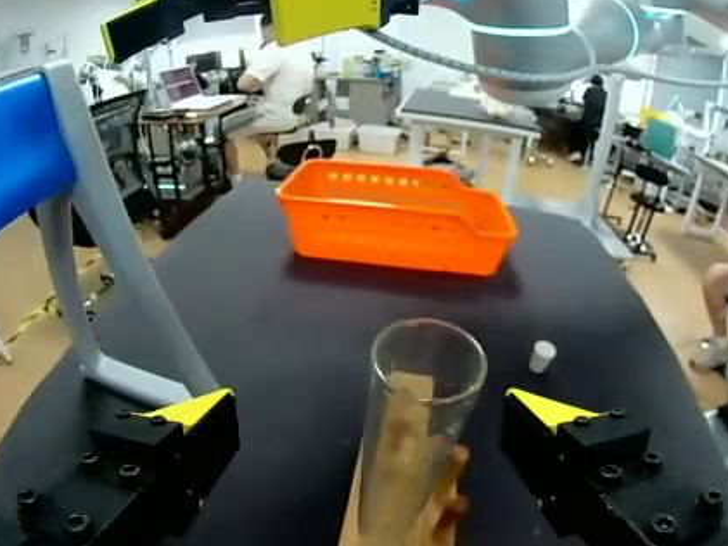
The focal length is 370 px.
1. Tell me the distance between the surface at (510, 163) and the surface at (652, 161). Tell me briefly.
Looks like 1.16 m.
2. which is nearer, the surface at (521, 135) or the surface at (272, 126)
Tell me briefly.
Closer: the surface at (521, 135)
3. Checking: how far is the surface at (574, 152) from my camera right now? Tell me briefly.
It's about 3.98 m away.
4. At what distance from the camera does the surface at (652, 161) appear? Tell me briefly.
1.76 m or so.
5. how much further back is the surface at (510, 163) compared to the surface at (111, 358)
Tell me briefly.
By about 1.39 m.
